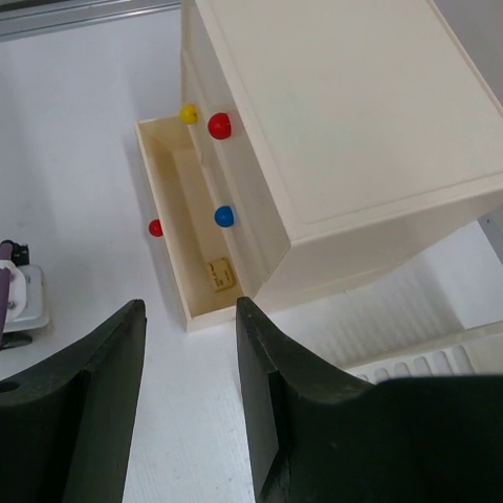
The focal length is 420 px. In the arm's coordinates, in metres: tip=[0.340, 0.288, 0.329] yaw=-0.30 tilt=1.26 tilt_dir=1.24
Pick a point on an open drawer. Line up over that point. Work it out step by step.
Open drawer: pixel (183, 210)
Where the gripper would land: (176, 383)
Error right in the picture ~ 0.005 m
Error up in the picture ~ 0.195 m
Picture right, in the arm's axes = (cos(yaw), sin(yaw)) = (cos(-0.30), sin(-0.30)) = (0.955, -0.296)
Picture up, in the arm's axes = (-sin(yaw), cos(yaw)) = (0.296, 0.955)
Move = error right * picture right + error up * picture up = 0.005 * (0.955, -0.296) + 0.195 * (0.296, 0.955) = (0.062, 0.185) m
Target = tip + move = (0.340, 0.288) + (0.062, 0.185) = (0.402, 0.473) m
Distance to move = sqrt(0.062**2 + 0.185**2) = 0.195 m
Lined up before the move (within 0.02 m)? 0.195 >= 0.02, so no
